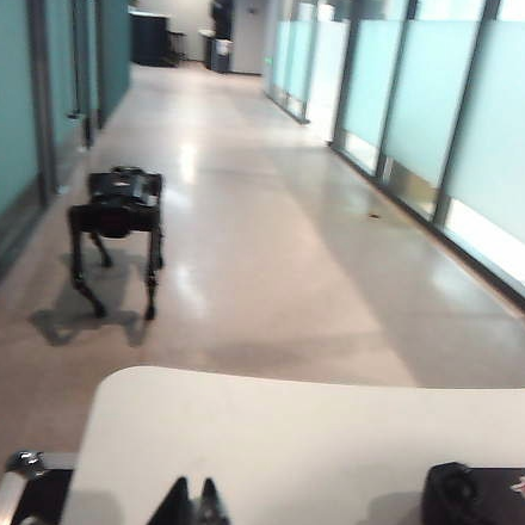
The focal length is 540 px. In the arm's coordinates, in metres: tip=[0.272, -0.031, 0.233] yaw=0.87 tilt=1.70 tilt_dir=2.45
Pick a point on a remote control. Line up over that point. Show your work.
Remote control: at (523, 514)
Spot straight below the gripper: below the image
Error right in the image ≈ 0.232 m
Error up in the image ≈ 0.256 m
Image right, in the arm's axes = (cos(yaw), sin(yaw)) = (cos(0.87), sin(0.87)) = (0.645, 0.764)
Image up, in the arm's axes = (-sin(yaw), cos(yaw)) = (-0.764, 0.645)
Move = error right × image right + error up × image up = 0.232 × (0.645, 0.764) + 0.256 × (-0.764, 0.645) = (-0.046, 0.342) m
New position = tip + move = (0.272, -0.031) + (-0.046, 0.342) = (0.226, 0.311) m
Distance to move = √((-0.046)² + 0.342²) = 0.345 m
Already lined up (within 0.02 m)? 0.345 ≥ 0.02, so no
